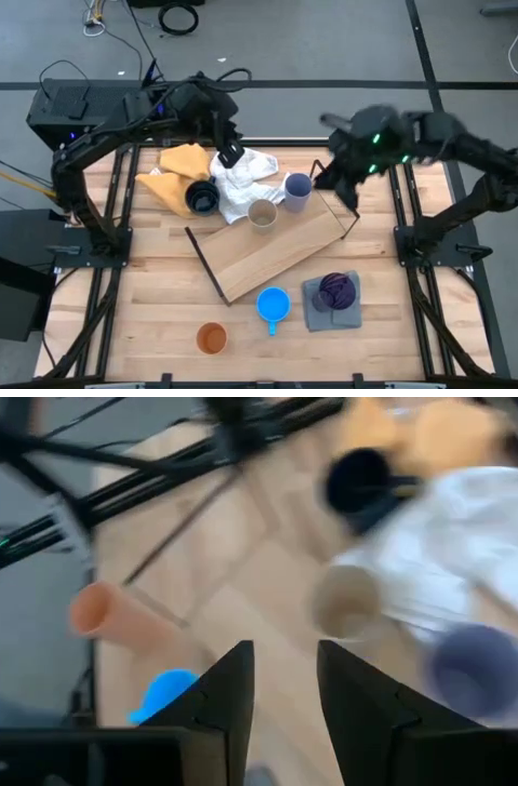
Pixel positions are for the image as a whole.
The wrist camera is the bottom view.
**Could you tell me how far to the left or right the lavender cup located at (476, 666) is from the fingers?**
Looks like 18.7 cm to the right.

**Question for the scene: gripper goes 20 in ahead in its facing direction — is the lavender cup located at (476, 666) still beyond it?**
no

